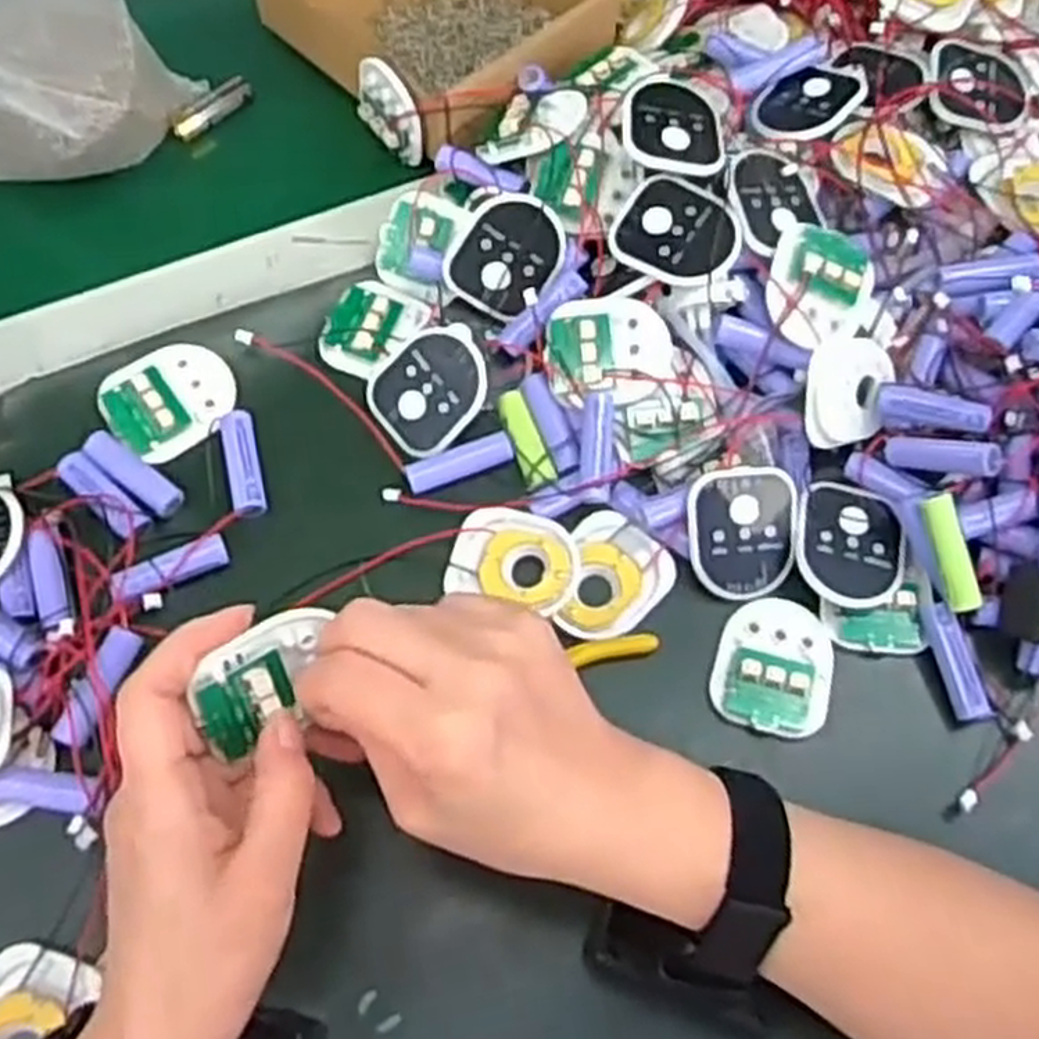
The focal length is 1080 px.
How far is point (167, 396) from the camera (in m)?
0.507
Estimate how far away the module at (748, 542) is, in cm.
48.1
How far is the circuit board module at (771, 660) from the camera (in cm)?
46.8
